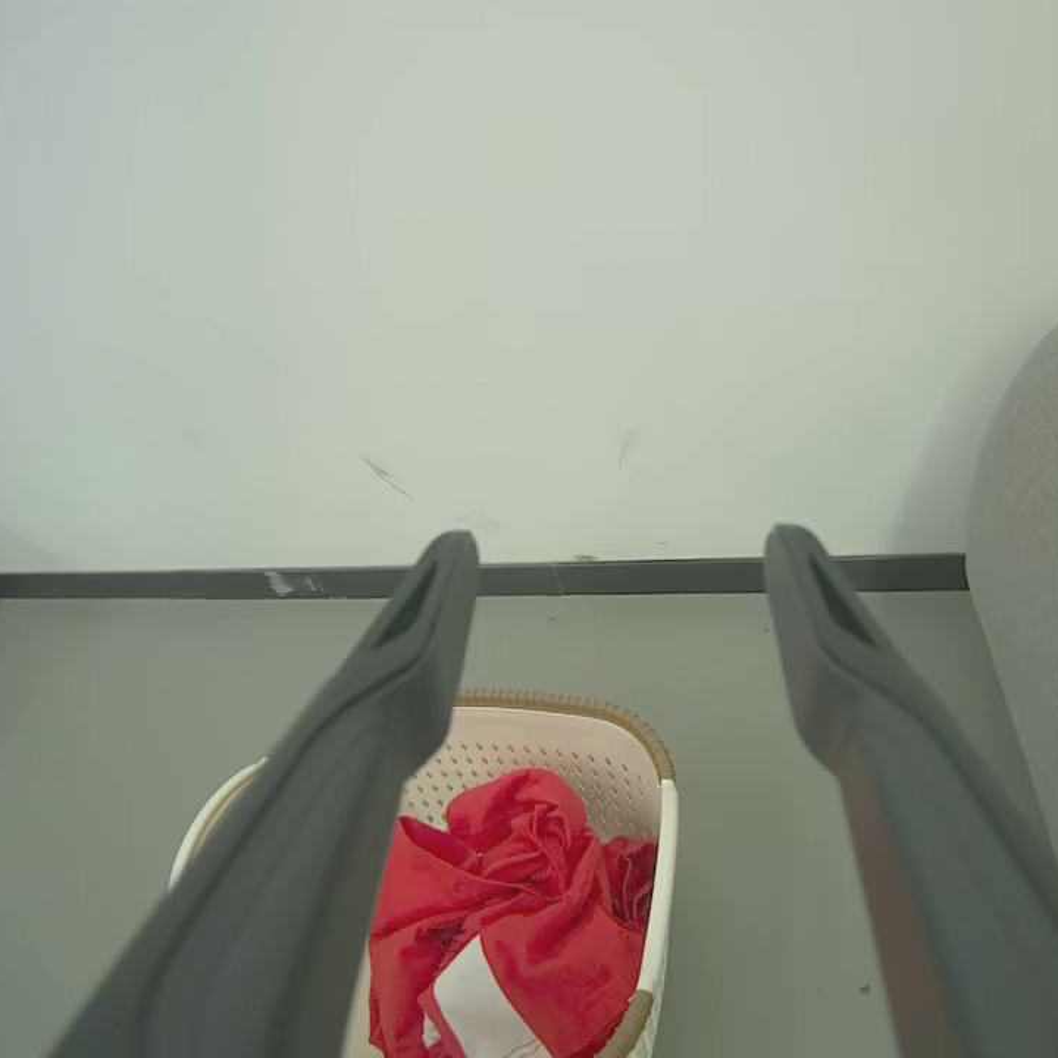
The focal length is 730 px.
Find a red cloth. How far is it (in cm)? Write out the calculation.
Location: (506, 883)
Edges: (512, 773), (512, 1005)
Size in pixels = 1005 - 773 = 232 px
True size: about 13.9 cm
Distance from the camera = focal length * true size / size in pixels = 730 * 13.9 / 232 = 43.7 cm
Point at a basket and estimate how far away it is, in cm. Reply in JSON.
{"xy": [572, 736], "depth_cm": 50.4}
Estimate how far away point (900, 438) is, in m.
0.589
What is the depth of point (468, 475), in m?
0.705
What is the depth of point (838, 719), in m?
0.078
